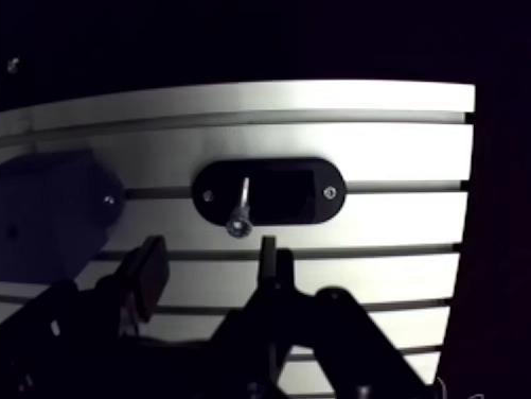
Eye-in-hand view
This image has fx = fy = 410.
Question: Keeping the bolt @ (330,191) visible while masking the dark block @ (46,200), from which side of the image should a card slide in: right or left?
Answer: Left.

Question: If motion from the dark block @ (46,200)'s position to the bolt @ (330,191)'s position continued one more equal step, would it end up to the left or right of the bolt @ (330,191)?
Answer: Right.

